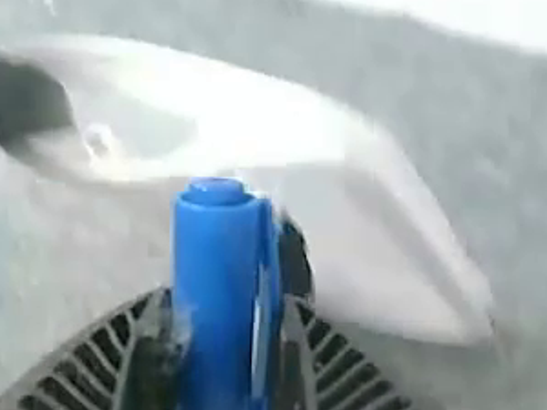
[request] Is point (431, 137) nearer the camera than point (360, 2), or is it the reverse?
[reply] point (431, 137)
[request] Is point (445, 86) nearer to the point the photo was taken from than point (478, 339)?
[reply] no
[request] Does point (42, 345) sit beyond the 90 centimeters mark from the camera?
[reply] no
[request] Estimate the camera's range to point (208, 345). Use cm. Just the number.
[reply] 12.3
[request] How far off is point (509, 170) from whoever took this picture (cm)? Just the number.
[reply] 43.9
